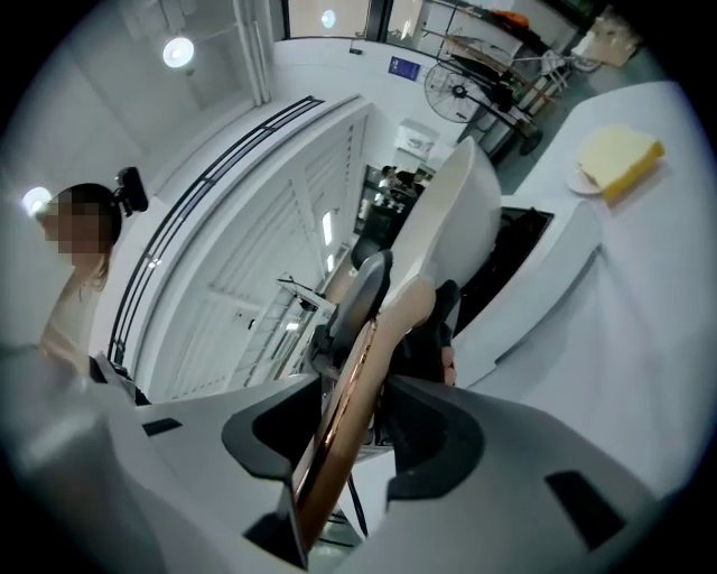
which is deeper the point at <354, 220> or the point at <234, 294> The point at <354, 220>, I'd say.
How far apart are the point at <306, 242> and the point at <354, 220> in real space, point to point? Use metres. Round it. My estimate is 1.8 m.
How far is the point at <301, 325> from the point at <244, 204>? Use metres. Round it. About 4.0 m, straight-line.
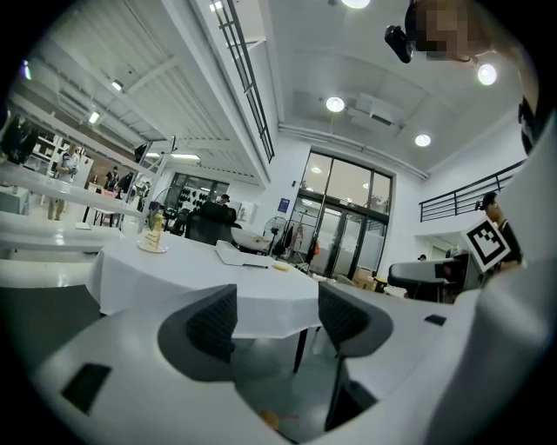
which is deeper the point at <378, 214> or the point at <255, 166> The point at <378, 214>, I'd say.
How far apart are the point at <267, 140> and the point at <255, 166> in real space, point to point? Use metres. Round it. My estimate is 1.3 m.
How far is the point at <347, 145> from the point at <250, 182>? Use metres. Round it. About 3.8 m, straight-line.
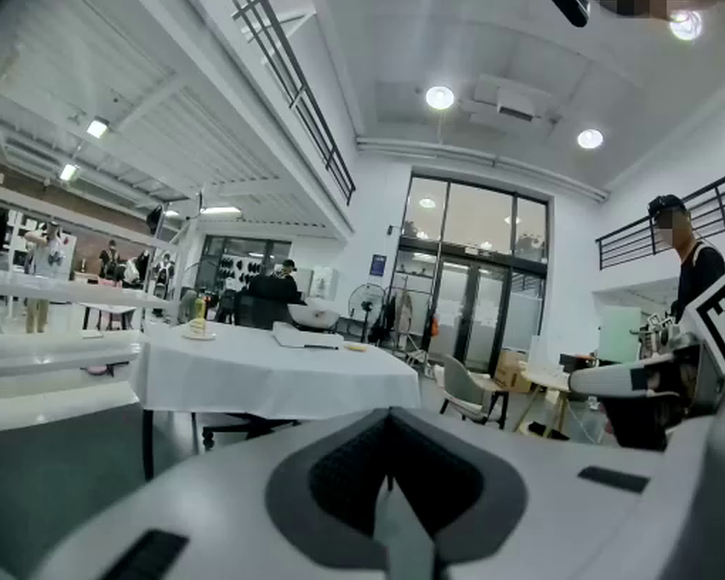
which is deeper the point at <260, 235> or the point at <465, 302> The point at <260, 235>, I'd say.
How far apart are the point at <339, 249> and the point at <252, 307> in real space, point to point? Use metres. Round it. My estimate is 3.5 m.
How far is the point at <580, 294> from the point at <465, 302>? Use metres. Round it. About 2.8 m, straight-line.
